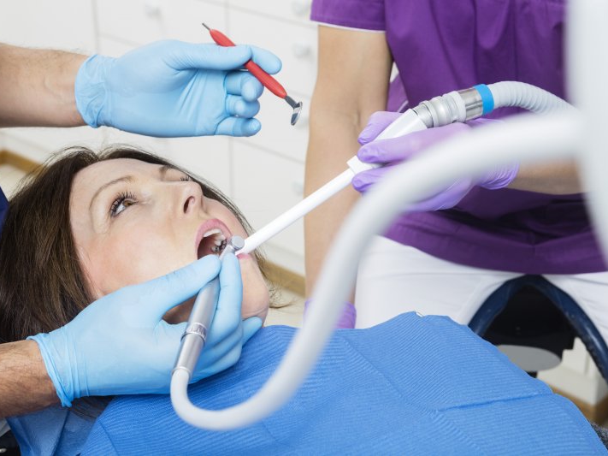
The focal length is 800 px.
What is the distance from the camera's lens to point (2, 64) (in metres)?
1.53

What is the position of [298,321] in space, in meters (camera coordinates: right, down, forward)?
(-0.02, 0.33, 2.82)

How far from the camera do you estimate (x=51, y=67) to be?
152cm

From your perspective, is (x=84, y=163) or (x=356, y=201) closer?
(x=84, y=163)

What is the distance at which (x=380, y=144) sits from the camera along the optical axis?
111 centimetres

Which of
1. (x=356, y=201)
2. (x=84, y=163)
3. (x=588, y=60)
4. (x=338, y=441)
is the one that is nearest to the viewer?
(x=588, y=60)

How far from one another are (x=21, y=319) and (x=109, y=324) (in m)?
0.23

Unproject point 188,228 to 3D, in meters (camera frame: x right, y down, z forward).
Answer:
(-0.17, 0.00, 1.18)

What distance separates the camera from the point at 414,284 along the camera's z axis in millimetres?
1591

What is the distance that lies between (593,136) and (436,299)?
1213 millimetres

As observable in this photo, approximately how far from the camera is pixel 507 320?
5.25 feet

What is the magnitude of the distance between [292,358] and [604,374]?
48.2 inches

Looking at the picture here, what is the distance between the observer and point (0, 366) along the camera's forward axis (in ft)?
3.28

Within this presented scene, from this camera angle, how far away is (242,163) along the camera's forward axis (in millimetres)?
2824

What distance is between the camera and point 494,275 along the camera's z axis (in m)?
1.60

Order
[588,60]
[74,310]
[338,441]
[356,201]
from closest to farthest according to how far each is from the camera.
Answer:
[588,60] < [338,441] < [74,310] < [356,201]

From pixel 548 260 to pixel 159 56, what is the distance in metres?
0.83

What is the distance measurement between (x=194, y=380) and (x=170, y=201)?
285 mm

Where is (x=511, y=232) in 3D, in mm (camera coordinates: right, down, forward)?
(414, 9, 1598)

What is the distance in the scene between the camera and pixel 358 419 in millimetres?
988

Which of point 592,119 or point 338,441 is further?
point 338,441

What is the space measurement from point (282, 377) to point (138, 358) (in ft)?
1.81

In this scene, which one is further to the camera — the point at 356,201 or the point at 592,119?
the point at 356,201
